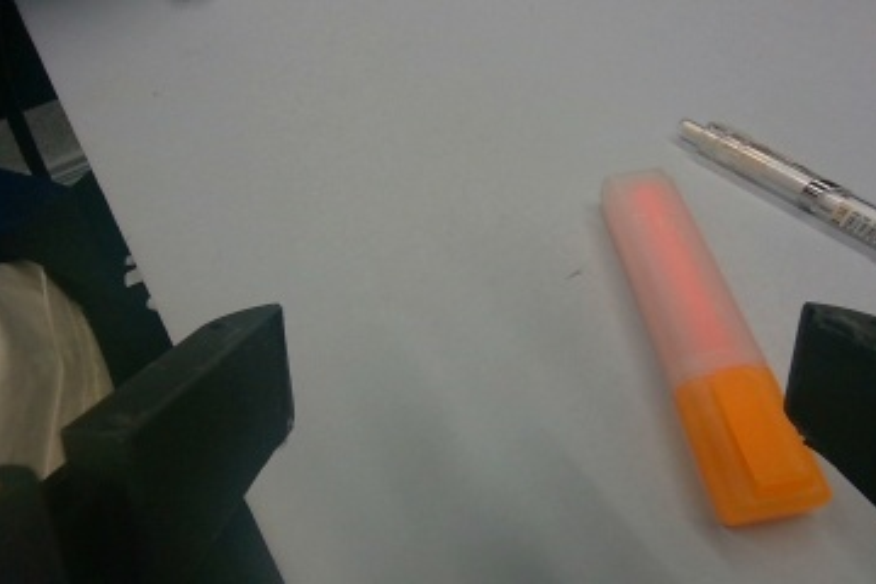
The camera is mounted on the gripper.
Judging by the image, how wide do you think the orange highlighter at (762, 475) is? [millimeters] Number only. 27
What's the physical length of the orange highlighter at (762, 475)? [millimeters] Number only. 116
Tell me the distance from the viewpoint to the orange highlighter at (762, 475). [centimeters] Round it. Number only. 13
